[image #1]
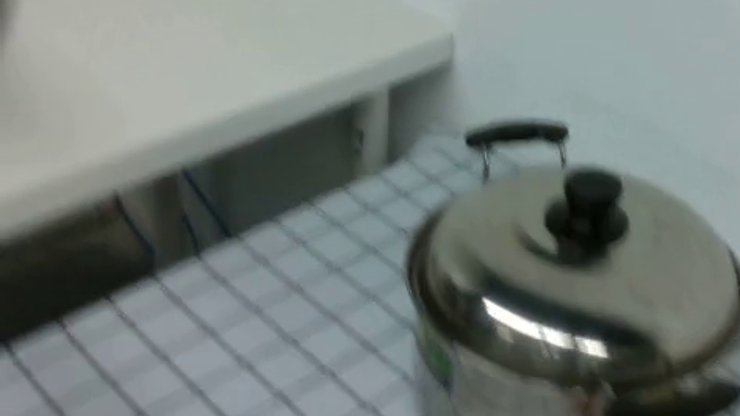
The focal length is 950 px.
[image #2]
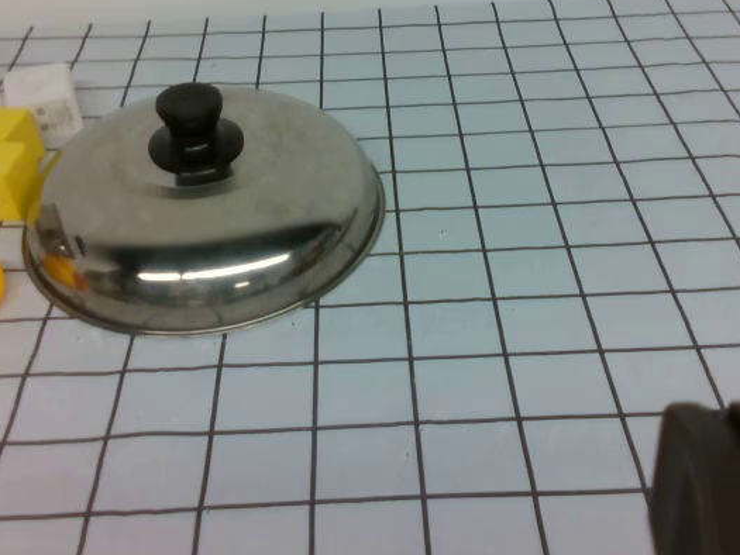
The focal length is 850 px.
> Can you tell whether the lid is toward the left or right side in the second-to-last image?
Right
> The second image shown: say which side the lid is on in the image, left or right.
Left
